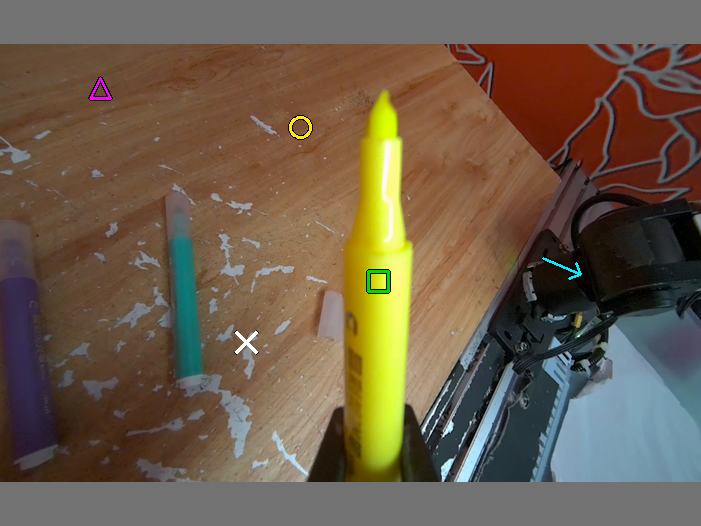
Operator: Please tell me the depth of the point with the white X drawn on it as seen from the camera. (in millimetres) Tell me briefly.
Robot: It's 217 mm away.
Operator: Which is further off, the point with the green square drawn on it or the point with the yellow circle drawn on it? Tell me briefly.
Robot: My answer is the point with the yellow circle drawn on it.
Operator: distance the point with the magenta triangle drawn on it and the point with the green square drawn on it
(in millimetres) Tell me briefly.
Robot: Just about 315 mm.
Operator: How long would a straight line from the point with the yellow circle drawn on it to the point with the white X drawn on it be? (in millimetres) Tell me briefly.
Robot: That's roughly 210 mm.
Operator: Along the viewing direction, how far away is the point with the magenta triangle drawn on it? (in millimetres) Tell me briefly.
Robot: 244 mm, roughly.
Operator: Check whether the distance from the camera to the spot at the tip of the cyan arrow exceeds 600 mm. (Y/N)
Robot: N.
